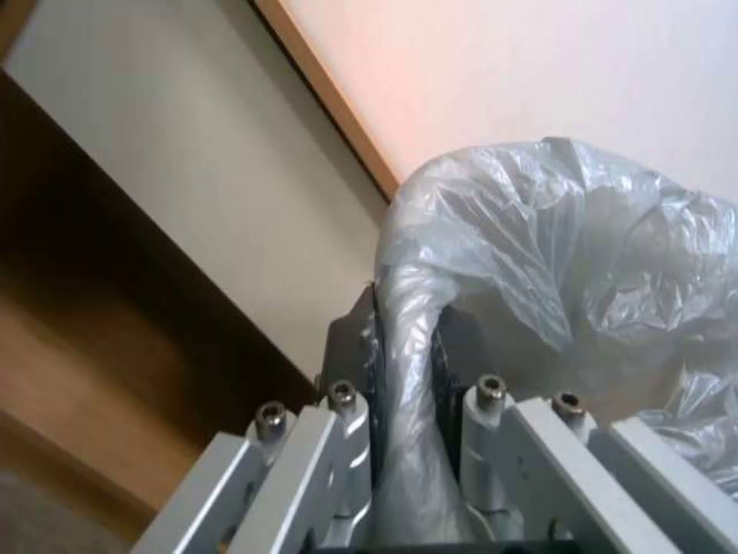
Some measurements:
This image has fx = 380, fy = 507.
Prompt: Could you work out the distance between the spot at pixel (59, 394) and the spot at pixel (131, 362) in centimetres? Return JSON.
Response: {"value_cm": 9.4}

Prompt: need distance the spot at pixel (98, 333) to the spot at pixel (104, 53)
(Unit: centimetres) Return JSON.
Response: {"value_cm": 31.1}

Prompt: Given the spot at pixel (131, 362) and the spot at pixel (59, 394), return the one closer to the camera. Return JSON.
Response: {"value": "spot at pixel (59, 394)"}

